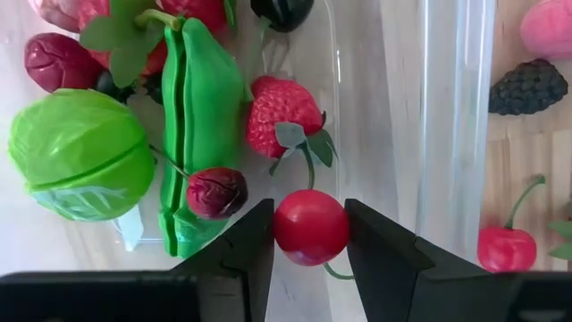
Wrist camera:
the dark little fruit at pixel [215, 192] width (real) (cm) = 2.3
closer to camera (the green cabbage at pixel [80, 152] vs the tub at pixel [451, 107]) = green cabbage
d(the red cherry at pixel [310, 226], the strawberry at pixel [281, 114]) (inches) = 1.7
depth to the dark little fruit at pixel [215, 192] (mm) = 106
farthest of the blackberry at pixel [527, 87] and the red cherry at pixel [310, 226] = blackberry
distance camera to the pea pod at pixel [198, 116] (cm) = 10.4
